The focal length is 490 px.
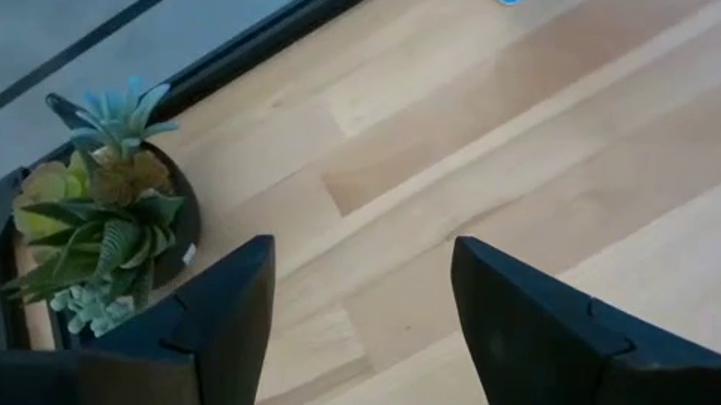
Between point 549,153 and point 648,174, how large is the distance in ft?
0.175

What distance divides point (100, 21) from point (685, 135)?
1.802 m

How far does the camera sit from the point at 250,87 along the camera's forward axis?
1.210ft

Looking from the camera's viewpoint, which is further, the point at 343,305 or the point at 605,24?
the point at 605,24

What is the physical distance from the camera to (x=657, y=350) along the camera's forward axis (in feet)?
0.208

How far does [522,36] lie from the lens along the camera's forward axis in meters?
0.333

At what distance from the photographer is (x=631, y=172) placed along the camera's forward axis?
0.291m

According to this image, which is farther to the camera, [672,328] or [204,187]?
[204,187]

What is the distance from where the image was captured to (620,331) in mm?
68

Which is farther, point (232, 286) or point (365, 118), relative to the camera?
point (365, 118)

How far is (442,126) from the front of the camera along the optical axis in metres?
0.325

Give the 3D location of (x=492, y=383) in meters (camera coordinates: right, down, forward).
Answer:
(0.023, 0.032, 0.089)

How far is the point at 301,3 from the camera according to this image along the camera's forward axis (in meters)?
0.362

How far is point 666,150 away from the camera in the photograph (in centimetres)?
29.1

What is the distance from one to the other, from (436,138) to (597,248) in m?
0.115

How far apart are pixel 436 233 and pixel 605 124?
0.398 feet

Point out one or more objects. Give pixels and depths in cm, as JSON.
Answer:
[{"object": "small green potted plant", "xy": [108, 212], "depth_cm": 24.4}]

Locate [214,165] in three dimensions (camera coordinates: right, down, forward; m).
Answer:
(-0.109, -0.028, 0.354)
